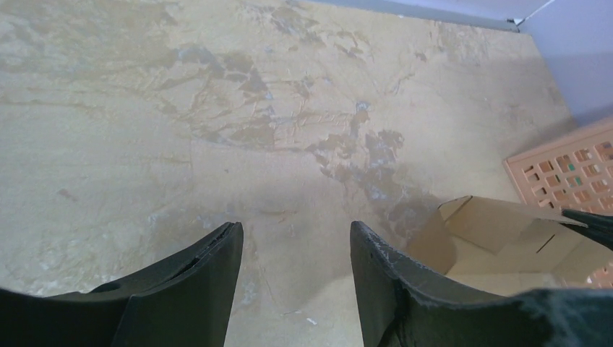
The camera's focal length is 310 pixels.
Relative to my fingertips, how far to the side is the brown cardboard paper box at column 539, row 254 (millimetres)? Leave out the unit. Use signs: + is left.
-236
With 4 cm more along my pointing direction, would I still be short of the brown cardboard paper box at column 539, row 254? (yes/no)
yes
